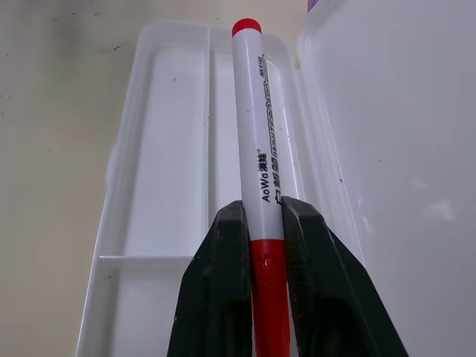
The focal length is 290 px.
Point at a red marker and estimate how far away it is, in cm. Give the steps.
Position in the image: (256, 134)
Opposite edges: (241, 189), (279, 186)
Span in pixels = sqrt((279 - 241)^2 + (189 - 186)^2) = 38 px
Actual span: about 1.3 cm
Depth = focal length * actual span / span in pixels = 290 * 1.3 / 38 = 9.9 cm
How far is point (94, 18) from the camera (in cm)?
19.9
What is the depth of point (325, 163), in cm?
15.1
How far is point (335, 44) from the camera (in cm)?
15.3
